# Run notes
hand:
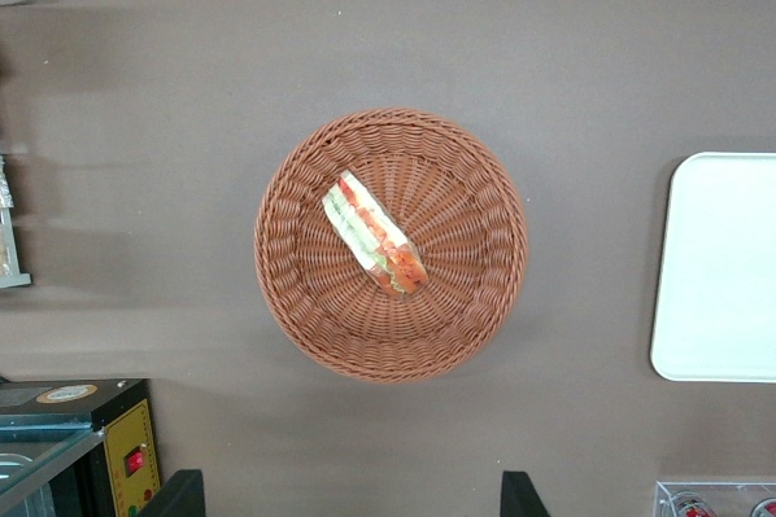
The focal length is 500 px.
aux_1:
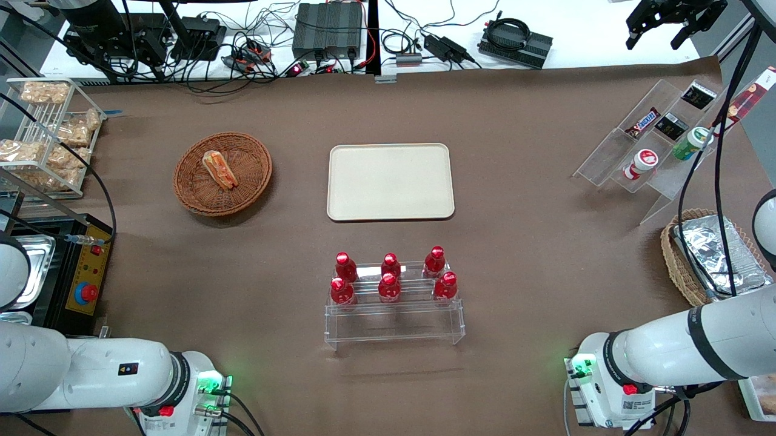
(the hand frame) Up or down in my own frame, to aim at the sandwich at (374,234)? Up
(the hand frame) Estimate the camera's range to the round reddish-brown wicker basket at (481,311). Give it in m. 0.575 meters
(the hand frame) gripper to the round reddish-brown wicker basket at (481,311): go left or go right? Right
